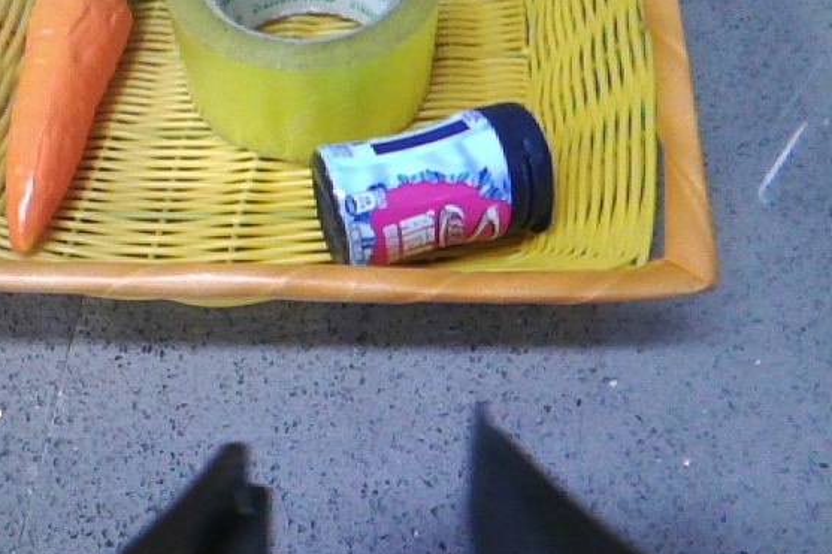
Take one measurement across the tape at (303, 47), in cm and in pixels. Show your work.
Physical span ≈ 9.9 cm
Opposite edges: (181, 55), (432, 55)
Span in pixels = 432 - 181 = 251 px
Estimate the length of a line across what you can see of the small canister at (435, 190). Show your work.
Physical span ≈ 4.3 cm
Opposite edges: (421, 129), (450, 248)
Span in pixels = sqrt((450 - 421)^2 + (248 - 129)^2) = 122 px
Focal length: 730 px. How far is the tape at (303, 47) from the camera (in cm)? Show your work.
Distance from the camera = focal length * physical span / span in pixels = 730 * 9.9 / 251 = 28.8 cm
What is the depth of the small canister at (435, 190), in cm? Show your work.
Distance from the camera = focal length * physical span / span in pixels = 730 * 4.3 / 122 = 25.7 cm
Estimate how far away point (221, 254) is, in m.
0.287
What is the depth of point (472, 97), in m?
0.328
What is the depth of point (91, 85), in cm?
30.6
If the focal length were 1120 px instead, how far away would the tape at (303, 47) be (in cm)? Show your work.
Distance from the camera = focal length * physical span / span in pixels = 1120 * 9.9 / 251 = 44.2 cm
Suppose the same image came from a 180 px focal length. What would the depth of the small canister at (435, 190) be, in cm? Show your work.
Distance from the camera = focal length * physical span / span in pixels = 180 * 4.3 / 122 = 6.3 cm
